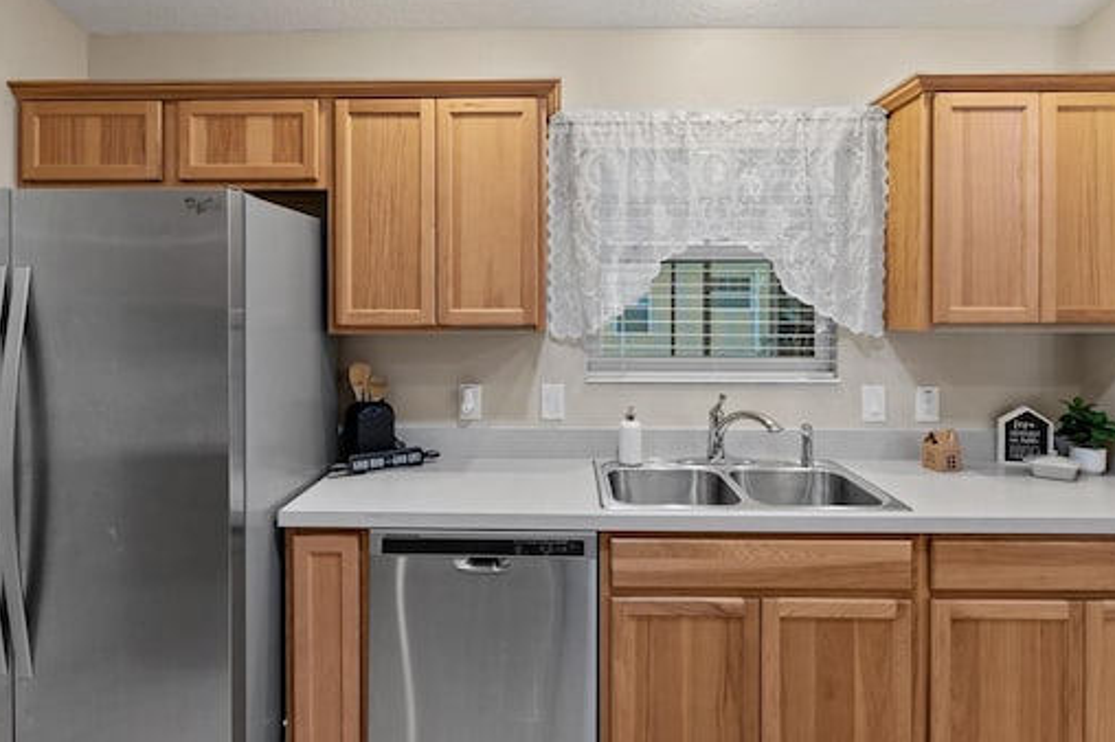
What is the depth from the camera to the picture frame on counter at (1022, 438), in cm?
237.7
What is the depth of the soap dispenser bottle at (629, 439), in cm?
238.5
